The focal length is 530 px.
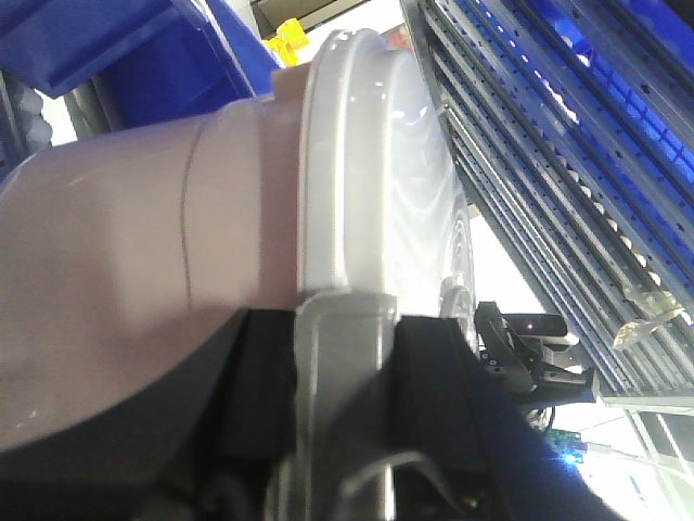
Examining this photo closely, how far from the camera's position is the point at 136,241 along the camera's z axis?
14.0 centimetres

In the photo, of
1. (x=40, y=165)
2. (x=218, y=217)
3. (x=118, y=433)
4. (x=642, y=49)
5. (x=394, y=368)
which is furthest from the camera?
(x=642, y=49)

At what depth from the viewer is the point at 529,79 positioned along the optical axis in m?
0.860

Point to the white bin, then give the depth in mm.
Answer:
(162, 270), 136 mm

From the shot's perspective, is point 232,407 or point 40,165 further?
point 40,165

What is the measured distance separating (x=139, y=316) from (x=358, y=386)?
6.6 cm

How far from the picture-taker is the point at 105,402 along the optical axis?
138 millimetres

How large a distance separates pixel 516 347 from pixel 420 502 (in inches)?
14.83

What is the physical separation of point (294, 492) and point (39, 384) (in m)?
0.088

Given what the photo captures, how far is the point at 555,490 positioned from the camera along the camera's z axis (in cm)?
6.6

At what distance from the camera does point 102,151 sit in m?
0.167

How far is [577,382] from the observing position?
1.306 ft

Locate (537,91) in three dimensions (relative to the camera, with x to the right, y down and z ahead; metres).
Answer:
(0.322, -0.230, 0.855)

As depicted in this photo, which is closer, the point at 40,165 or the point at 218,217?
the point at 218,217

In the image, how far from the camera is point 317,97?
121 mm

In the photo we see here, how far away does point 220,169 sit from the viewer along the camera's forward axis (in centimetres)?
13.9

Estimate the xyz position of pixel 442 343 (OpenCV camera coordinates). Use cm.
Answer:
(2.0, 2.0, 10.0)

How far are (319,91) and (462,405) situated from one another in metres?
0.074
